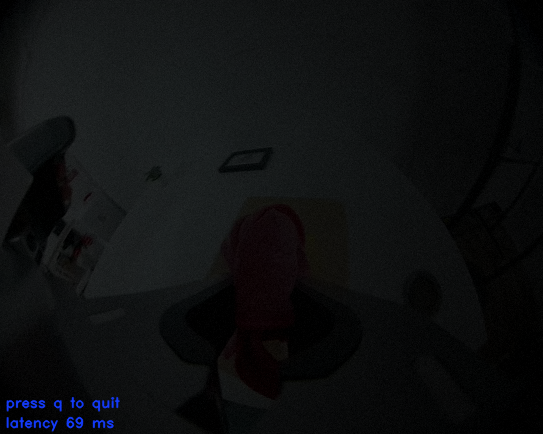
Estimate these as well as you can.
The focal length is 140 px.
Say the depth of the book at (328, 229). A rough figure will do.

0.16 m.

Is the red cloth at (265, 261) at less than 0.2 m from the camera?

Yes.

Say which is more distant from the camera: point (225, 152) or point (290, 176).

Point (225, 152).

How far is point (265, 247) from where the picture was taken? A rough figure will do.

0.09 m.

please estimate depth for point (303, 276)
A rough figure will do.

0.10 m.

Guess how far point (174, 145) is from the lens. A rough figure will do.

0.44 m.

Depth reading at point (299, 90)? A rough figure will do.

0.32 m.

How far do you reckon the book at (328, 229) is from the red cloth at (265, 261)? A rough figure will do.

0.11 m.

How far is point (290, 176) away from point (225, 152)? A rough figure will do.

0.31 m.

